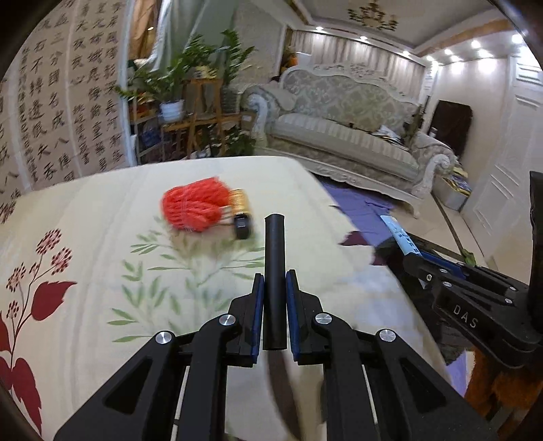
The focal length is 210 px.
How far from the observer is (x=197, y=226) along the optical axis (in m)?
0.22

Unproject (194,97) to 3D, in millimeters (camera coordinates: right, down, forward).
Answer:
(-515, -840, 1080)

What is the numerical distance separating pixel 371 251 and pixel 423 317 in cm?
10.7

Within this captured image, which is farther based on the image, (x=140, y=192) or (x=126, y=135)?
(x=126, y=135)

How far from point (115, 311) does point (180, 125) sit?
1247mm

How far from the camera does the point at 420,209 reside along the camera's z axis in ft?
5.52

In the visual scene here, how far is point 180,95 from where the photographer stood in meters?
1.06

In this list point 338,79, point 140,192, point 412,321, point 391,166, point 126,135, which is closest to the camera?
point 412,321

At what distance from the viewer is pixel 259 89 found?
1.42 metres

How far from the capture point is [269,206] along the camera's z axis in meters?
0.28

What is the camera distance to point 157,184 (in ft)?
0.97

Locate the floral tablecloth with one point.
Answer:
(85, 237)

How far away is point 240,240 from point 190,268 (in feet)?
0.21

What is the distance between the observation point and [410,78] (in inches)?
137.49

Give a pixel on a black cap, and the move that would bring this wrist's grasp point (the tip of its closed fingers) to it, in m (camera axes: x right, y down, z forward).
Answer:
(242, 217), offset (-0.035, -0.046, 0.099)

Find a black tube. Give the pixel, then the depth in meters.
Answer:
(274, 258), 0.127 meters

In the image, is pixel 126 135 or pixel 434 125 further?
pixel 434 125

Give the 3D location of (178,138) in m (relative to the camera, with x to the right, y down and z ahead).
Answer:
(-0.700, -0.654, 1.313)

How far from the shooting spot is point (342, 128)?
1450mm

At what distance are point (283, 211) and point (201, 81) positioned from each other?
1.22 m
